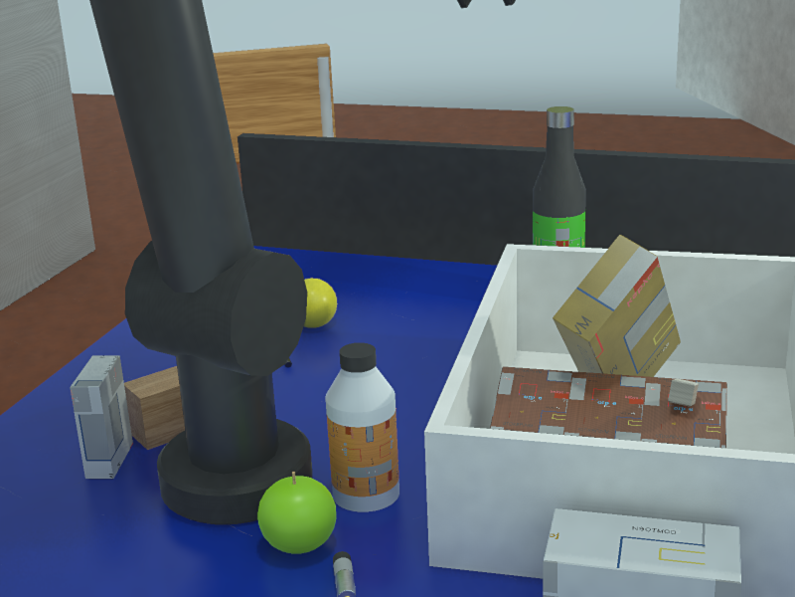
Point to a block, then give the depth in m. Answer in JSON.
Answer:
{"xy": [683, 392], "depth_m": 0.951}

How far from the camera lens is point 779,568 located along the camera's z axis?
2.754 ft

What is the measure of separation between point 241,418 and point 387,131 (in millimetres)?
4501

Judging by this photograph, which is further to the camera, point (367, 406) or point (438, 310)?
point (438, 310)

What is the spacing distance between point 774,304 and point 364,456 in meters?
0.469

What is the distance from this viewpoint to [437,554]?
90.6 cm

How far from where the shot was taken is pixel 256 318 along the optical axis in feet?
3.030

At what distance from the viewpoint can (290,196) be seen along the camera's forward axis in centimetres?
166.0

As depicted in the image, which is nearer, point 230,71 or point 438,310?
point 438,310

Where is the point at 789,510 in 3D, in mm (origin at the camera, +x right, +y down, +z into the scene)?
(276, 149, 819)

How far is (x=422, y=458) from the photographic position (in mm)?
1062

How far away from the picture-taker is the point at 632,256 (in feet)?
3.217

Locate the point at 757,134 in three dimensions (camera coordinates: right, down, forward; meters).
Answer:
(1.571, -0.713, 5.079)

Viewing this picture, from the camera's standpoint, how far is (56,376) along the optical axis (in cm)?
124.9

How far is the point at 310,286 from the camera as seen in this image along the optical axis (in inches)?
51.62

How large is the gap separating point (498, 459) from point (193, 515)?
0.916 ft

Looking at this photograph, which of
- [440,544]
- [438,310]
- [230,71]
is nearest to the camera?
[440,544]

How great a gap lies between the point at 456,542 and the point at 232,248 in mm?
287
